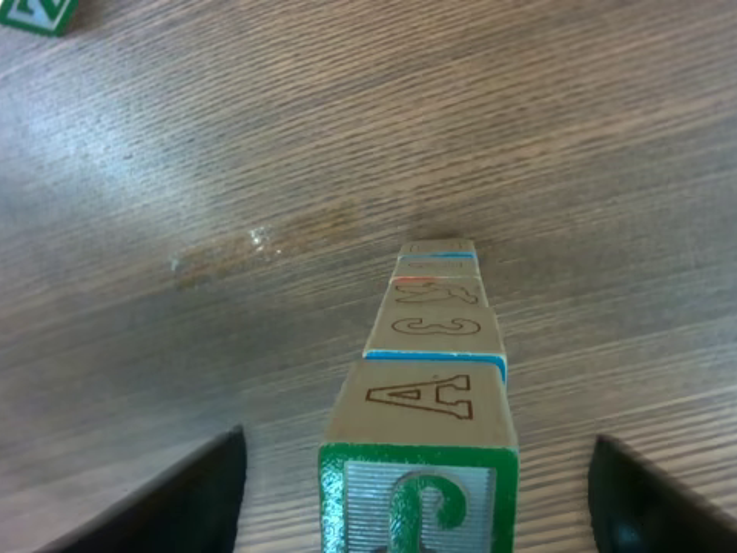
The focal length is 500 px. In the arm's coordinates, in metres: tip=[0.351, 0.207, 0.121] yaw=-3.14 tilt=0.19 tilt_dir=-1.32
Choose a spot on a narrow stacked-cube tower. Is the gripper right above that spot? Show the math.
Narrow stacked-cube tower: pixel (419, 440)
Going straight down, the gripper lands at: (416, 458)
Error right in the image ≈ 0.002 m
Error up in the image ≈ 0.016 m
Image right, in the arm's axes = (cos(yaw), sin(yaw)) = (cos(-3.14), sin(-3.14)) = (-1.000, -0.002)
Image up, in the arm's axes = (-sin(yaw), cos(yaw)) = (0.002, -1.000)
Move = error right · image right + error up · image up = 0.002 · (-1.000, -0.002) + 0.016 · (0.002, -1.000) = (-0.002, -0.016) m
Target = tip + move = (0.351, 0.207) + (-0.002, -0.016) = (0.349, 0.191) m
Length of the move = √((-0.002)² + (-0.016)²) = 0.016 m
Lined up (within 0.02 m)? 0.016 < 0.02, so yes
